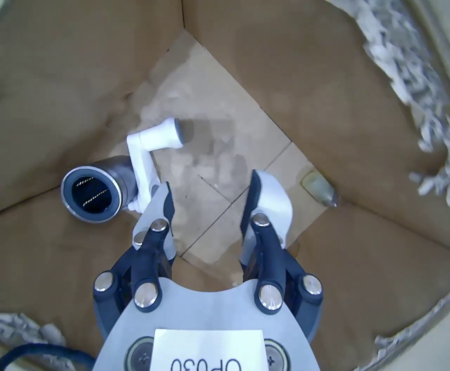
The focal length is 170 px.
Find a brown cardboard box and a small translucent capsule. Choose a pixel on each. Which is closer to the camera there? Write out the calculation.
Brown cardboard box: at (87, 52), depth ≈ 10.2 cm
Small translucent capsule: at (317, 188), depth ≈ 20.9 cm
Comparison: 10.2 < 20.9
Closer: brown cardboard box
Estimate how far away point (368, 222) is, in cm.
17.4
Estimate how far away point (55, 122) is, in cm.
12.4
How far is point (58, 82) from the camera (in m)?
0.10
